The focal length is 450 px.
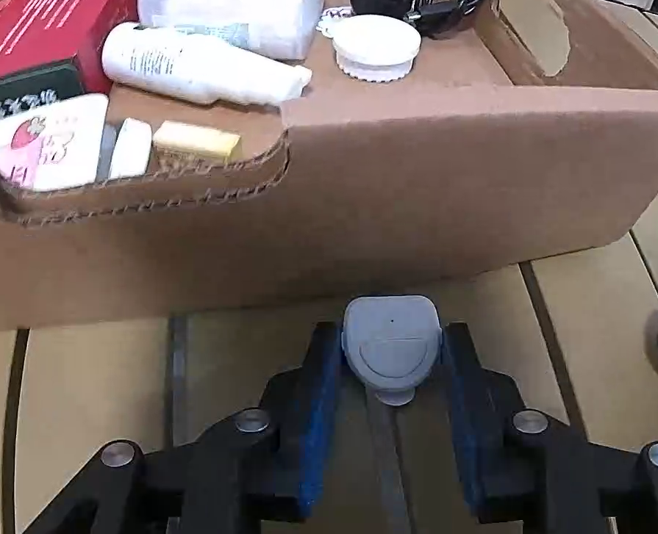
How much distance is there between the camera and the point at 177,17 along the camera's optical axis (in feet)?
0.574

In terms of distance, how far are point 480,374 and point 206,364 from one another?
0.254ft

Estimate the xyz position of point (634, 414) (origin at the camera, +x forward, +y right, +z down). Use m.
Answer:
(0.119, 0.098, 0.052)

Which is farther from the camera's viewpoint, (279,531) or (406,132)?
(279,531)

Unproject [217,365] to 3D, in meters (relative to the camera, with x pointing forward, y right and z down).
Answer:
(0.128, -0.033, 0.029)

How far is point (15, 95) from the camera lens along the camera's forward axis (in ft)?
0.501

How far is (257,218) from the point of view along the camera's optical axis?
99 millimetres

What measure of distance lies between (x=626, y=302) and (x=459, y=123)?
109 millimetres

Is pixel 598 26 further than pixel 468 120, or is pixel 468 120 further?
pixel 598 26

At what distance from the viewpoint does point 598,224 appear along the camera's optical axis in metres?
0.133

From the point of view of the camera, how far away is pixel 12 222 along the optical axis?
0.085 meters

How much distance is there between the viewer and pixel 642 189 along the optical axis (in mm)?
118

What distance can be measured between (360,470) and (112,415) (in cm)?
7.3

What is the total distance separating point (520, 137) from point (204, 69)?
12.9 centimetres

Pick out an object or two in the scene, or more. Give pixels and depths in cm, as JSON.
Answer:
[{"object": "cardboard tray", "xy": [262, 224], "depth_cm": 10.2}, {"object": "pink packet", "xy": [19, 150], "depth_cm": 14.0}, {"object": "white jar", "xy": [377, 45], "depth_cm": 18.3}, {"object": "white bottle", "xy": [195, 66], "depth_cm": 16.4}, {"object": "red box", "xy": [41, 40], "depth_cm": 15.5}, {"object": "small grey case", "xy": [392, 350], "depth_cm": 11.9}]

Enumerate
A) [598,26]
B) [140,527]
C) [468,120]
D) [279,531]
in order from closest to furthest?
[140,527] < [468,120] < [279,531] < [598,26]

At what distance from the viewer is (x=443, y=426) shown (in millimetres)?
120

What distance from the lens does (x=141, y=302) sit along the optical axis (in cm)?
12.5
